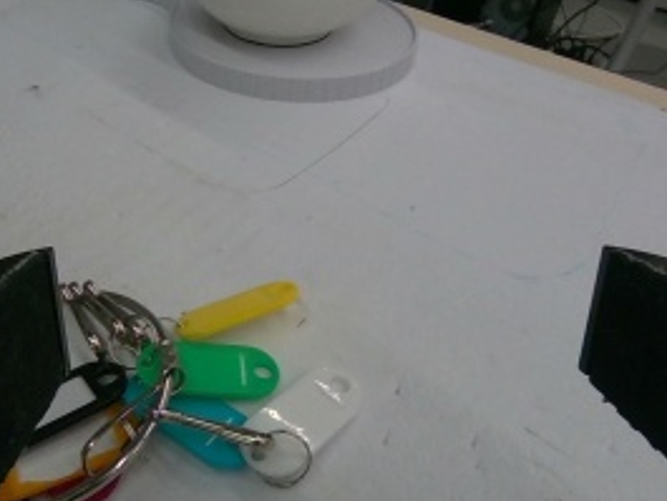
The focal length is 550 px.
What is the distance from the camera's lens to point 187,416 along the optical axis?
15.9cm

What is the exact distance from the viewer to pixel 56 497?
0.462 ft

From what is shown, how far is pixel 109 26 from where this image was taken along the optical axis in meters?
0.365

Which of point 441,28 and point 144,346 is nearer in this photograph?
point 144,346

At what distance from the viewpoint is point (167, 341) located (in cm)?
17.7

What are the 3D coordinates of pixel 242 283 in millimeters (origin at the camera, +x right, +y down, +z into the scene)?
(-37, 13, 216)

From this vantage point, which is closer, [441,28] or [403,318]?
[403,318]

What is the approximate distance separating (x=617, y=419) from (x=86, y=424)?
6.85 inches

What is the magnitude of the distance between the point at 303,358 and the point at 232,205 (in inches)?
3.44

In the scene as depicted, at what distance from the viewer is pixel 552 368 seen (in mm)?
209

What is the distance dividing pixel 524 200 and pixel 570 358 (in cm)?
9.2

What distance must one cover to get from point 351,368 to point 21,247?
143 mm

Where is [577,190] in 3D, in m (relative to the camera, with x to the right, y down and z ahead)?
(0.121, -0.030, 0.291)

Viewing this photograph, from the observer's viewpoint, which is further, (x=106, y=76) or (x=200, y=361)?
(x=106, y=76)

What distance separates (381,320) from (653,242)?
0.464ft

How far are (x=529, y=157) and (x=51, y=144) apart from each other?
0.825 ft

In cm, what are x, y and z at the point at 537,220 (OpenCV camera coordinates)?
(9.4, -1.4, 27.0)

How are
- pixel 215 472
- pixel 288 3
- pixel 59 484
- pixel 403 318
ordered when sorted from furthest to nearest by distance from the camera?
pixel 288 3 > pixel 403 318 > pixel 215 472 > pixel 59 484

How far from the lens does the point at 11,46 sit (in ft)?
1.086

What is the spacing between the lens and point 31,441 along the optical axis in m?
0.145

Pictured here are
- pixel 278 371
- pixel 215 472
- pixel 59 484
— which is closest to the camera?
pixel 59 484

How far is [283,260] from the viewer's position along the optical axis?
22.9cm

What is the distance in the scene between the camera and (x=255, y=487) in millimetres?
161
